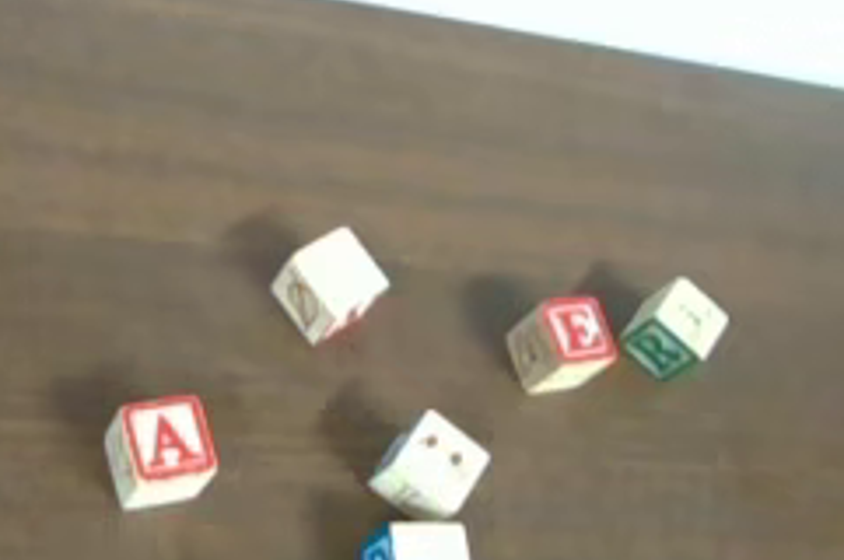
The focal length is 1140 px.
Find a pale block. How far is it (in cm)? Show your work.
Location: (327, 285)
Edge pixels: (287, 315), (369, 255)
Size in the image = √((369 - 287)² + (315 - 255)²) = 102 px
Physical size ≈ 4.2 cm
Distance from the camera = focal length · physical size / size in the image = 1140 · 4.2 / 102 = 46.9 cm
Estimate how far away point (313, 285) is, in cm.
45.6
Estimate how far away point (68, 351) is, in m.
0.442
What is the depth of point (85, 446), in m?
0.430
